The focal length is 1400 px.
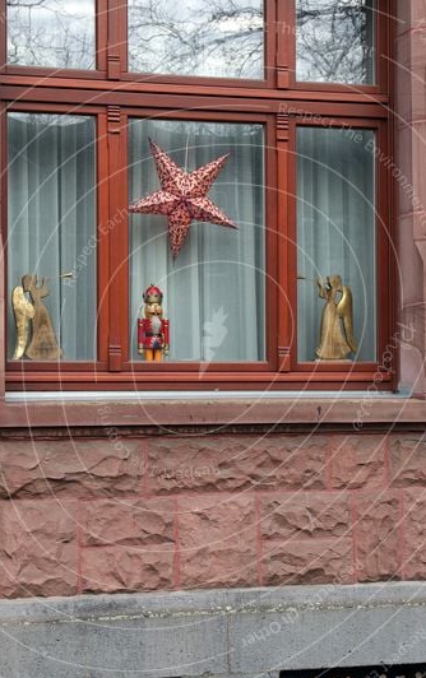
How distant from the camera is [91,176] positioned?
793 cm

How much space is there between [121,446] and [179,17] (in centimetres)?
251

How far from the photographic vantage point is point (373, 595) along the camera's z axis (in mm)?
7624

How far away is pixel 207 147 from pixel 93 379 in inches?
59.8

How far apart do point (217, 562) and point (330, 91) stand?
9.27ft

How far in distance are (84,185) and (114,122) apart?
0.39 m

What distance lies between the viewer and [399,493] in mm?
7753

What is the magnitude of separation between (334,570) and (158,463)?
1151 millimetres

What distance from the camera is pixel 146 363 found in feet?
25.9

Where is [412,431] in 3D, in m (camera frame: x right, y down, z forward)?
(1.11, 0.51, 7.76)

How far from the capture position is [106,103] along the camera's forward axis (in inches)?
310

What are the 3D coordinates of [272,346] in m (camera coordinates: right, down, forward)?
(0.34, 0.04, 8.10)

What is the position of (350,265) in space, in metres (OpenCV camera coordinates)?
(0.82, -0.44, 8.32)

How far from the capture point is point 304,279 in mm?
8232

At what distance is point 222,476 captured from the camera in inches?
296

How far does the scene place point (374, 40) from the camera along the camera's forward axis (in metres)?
8.33

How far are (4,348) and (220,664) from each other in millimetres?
2044

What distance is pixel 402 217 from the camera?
8.16 meters
